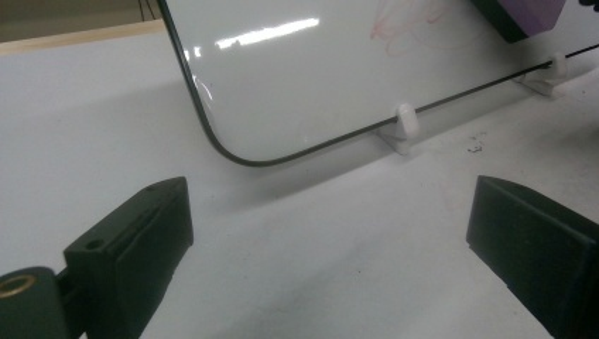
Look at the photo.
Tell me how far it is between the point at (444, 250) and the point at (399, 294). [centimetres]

3.9 centimetres.

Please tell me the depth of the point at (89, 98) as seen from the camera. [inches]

10.1 inches.

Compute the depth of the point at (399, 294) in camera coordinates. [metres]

0.151 metres.

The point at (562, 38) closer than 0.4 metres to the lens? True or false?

True.

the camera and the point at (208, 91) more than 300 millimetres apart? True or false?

False.

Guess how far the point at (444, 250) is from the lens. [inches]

6.6 inches.

